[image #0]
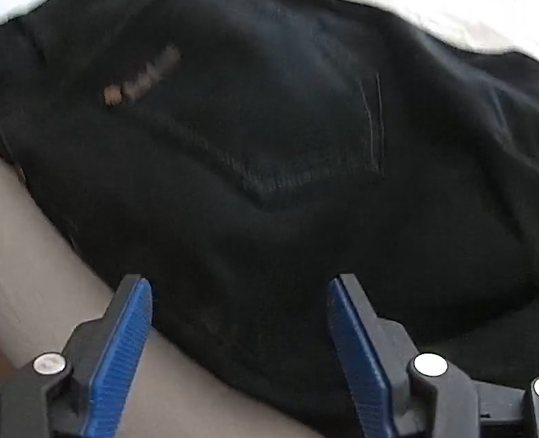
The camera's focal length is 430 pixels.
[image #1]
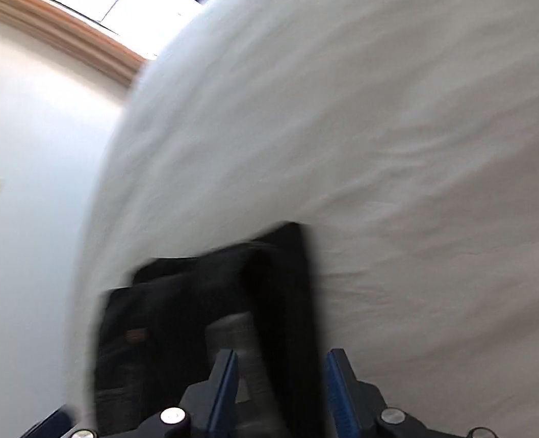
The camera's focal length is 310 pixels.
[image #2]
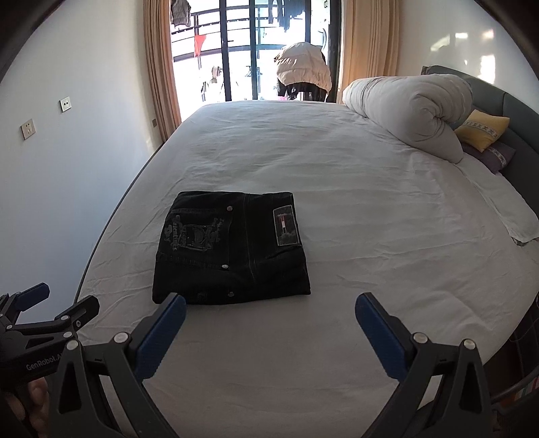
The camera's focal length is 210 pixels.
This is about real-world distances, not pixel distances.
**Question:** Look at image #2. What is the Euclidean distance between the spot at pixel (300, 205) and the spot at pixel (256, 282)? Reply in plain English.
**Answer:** Just about 0.213 m.

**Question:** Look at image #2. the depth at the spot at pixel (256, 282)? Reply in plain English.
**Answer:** It's 0.290 m away.

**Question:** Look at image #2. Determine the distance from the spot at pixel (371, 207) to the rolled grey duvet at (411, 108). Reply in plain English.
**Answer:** roughly 0.686 m

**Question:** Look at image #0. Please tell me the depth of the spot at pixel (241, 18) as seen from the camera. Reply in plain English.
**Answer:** The spot at pixel (241, 18) sits about 0.235 m away.

